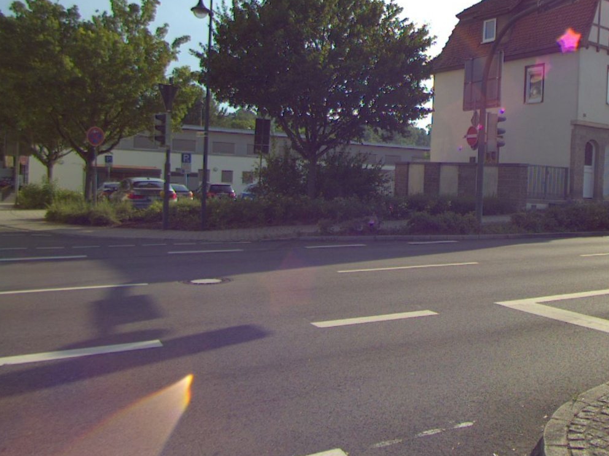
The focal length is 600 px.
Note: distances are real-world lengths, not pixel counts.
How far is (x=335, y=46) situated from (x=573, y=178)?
36.7 ft

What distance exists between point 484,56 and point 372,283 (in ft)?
35.9

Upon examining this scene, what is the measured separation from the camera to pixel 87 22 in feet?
71.6

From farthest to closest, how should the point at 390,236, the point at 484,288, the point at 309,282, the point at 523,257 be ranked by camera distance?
the point at 390,236 > the point at 523,257 > the point at 309,282 > the point at 484,288

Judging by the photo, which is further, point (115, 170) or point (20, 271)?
point (115, 170)

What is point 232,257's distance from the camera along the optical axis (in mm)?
11544

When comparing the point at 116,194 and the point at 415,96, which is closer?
the point at 415,96

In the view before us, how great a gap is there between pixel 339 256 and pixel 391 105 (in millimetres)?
11401

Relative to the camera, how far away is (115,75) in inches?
819

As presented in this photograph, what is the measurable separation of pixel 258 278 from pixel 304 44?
35.6 feet

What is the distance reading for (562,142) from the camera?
2270 centimetres

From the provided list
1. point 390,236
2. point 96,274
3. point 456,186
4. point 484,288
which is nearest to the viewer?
point 484,288

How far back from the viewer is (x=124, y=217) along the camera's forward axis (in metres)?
20.4

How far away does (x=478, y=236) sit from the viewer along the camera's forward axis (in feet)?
50.5

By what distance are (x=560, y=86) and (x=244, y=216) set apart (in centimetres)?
1346

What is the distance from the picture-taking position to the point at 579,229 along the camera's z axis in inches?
707

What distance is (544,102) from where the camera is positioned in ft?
77.0

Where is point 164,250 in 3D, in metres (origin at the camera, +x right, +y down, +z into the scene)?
(-2.62, 0.39, 12.38)

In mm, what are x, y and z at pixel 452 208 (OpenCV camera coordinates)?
(4338, -529, 17358)

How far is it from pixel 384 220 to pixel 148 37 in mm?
11265

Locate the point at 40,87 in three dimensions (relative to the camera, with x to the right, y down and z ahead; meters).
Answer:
(-8.00, -4.19, 20.12)

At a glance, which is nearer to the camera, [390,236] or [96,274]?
[96,274]

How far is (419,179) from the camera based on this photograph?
2625 centimetres
